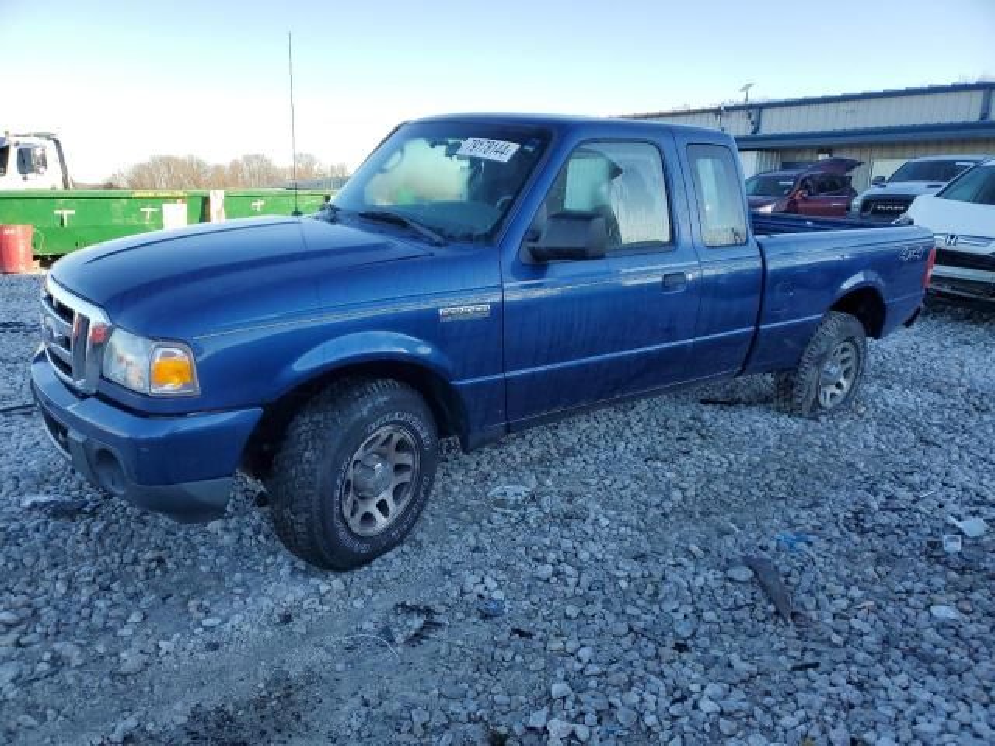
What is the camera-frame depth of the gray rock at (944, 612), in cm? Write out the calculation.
Opposite edges: (930, 612), (960, 613)
Physical size across the view ≈ 12.4 cm
Size in the image = √((960 - 930)² + (613 - 612)²) = 30 px
Focal length ≈ 750 px
Depth = focal length × physical size / size in the image = 750 × 12.4 / 30 = 310.0 cm
